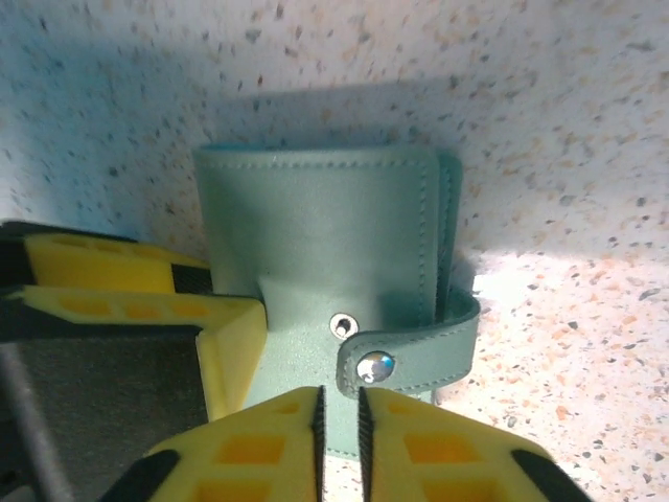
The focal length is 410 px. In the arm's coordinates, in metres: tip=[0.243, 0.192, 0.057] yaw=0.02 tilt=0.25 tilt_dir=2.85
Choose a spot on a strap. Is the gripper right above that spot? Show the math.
Strap: at (421, 350)
Spot straight below the gripper: (358, 359)
Error right in the picture: about 0.017 m
Error up in the picture: about 0.001 m
Picture right, in the arm's axes = (cos(yaw), sin(yaw)) = (cos(0.02), sin(0.02)) = (1.000, 0.020)
Picture up, in the arm's axes = (-sin(yaw), cos(yaw)) = (-0.020, 1.000)
Move = error right * picture right + error up * picture up = 0.017 * (1.000, 0.020) + 0.001 * (-0.020, 1.000) = (0.017, 0.001) m
Target = tip + move = (0.243, 0.192) + (0.017, 0.001) = (0.260, 0.193) m
Distance to move = sqrt(0.017^2 + 0.001^2) = 0.017 m
Lined up (within 0.02 m)? 0.017 < 0.02, so yes
